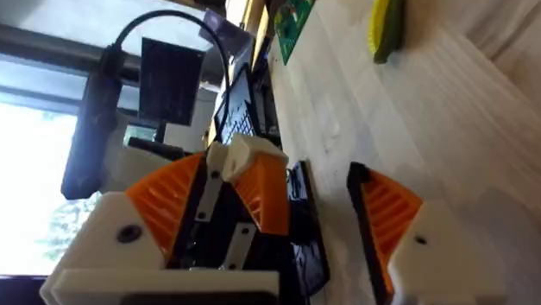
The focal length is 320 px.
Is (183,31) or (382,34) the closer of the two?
(382,34)

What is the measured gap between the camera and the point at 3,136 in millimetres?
2888

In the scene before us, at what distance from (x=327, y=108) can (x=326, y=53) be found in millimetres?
102

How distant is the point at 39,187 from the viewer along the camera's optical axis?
2.915 m

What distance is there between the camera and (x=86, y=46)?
2.920 metres

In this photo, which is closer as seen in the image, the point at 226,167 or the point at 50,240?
the point at 226,167

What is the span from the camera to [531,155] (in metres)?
0.203

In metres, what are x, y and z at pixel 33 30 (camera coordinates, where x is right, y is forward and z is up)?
(-2.084, 2.763, 1.071)

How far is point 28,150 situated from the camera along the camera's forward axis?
9.702 feet

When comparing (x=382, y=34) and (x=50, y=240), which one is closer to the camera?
(x=382, y=34)

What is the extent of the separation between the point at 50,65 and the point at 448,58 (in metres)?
3.345

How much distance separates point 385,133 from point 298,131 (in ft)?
0.810

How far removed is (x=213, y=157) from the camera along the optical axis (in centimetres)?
26.6

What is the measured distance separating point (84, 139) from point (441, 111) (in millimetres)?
325

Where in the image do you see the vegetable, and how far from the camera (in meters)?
[385,27], 0.330 meters

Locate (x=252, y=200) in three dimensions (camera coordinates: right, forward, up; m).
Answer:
(-0.012, 0.215, -0.033)

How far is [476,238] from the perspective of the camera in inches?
9.03

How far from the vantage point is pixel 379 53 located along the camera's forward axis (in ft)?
1.102
